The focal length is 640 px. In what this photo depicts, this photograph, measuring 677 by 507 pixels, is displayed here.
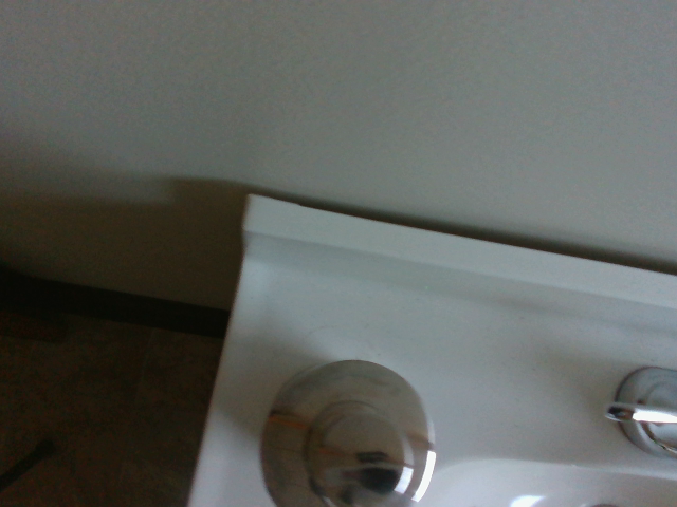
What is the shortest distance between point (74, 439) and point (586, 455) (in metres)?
0.98

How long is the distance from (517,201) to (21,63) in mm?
206

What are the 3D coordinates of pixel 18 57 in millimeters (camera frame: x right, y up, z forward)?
(-113, 67, 227)

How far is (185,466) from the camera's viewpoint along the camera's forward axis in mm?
1132

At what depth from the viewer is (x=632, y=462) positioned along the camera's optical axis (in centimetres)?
38.2

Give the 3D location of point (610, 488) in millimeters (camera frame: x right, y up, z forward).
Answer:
(158, -141, 379)

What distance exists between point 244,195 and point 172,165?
4.6 cm

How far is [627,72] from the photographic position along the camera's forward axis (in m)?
0.17

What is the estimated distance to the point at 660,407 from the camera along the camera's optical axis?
0.37 metres

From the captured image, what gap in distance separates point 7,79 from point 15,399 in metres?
1.04

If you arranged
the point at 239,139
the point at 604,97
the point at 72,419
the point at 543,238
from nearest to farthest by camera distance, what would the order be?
the point at 604,97 → the point at 239,139 → the point at 543,238 → the point at 72,419

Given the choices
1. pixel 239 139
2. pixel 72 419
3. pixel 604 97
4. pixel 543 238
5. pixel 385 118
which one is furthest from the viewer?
pixel 72 419

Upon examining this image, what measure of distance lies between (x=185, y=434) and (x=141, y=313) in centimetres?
22.9

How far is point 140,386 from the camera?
115.0 cm

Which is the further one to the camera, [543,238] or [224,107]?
[543,238]

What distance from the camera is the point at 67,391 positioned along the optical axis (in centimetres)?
114.0

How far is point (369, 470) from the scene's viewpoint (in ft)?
0.59

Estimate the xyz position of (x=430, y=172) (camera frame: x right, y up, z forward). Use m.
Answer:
(0.038, 0.031, 0.269)

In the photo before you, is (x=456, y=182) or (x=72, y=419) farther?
(x=72, y=419)

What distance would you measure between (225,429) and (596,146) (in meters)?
0.24

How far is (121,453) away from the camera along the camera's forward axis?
1.13 m

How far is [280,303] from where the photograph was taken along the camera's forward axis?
0.38 metres

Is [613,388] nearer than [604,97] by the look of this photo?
No
